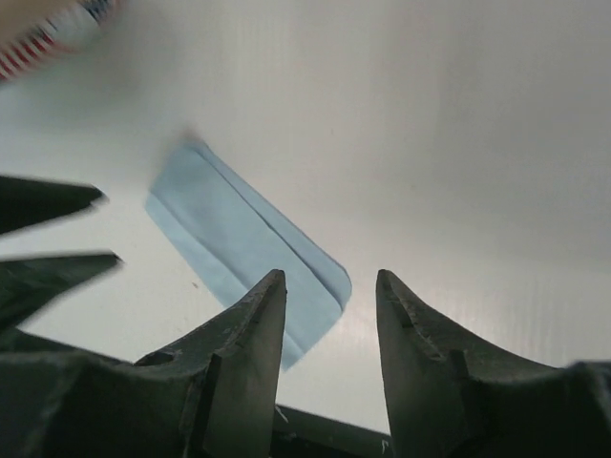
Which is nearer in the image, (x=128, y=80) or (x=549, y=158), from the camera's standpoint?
(x=549, y=158)

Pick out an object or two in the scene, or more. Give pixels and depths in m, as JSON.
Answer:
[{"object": "cloth", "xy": [233, 239], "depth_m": 0.251}]

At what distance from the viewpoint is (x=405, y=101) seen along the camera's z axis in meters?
0.19

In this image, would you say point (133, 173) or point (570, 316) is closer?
point (570, 316)

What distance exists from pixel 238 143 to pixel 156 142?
63mm

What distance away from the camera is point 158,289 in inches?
11.30

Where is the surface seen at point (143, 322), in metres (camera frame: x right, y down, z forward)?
(-0.114, 0.066, 0.299)

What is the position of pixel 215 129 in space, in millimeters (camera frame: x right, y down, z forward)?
(-52, -58, 245)

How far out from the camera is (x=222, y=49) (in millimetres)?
234

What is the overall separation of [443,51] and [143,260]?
8.96 inches

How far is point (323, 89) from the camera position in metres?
0.21

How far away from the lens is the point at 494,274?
187 mm

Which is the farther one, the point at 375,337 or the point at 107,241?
the point at 107,241

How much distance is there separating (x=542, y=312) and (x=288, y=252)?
0.13 m

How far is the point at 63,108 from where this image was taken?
0.985 feet

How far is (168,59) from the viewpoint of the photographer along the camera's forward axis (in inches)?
9.92

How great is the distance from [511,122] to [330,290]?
123 mm

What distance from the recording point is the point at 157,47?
255 millimetres
